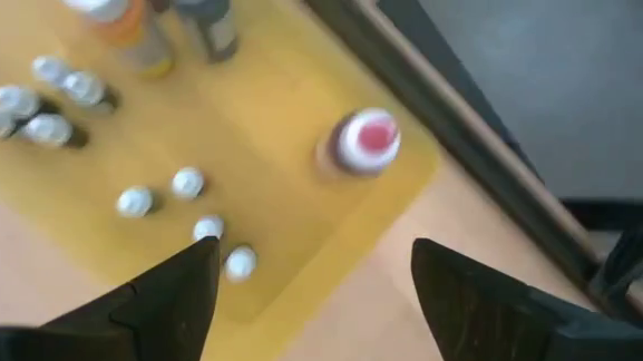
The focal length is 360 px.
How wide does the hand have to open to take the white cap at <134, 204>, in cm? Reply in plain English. The width of the white cap at <134, 204> is 2.1 cm.
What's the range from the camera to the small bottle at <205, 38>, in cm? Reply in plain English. Seen from the camera, the small bottle at <205, 38> lies at a depth of 21.4 cm.
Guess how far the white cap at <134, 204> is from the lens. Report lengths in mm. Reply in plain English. Relative to the camera, the white cap at <134, 204> sits at a depth of 223 mm.
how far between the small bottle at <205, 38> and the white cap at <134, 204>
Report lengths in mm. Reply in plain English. The white cap at <134, 204> lies at a distance from the small bottle at <205, 38> of about 109 mm.
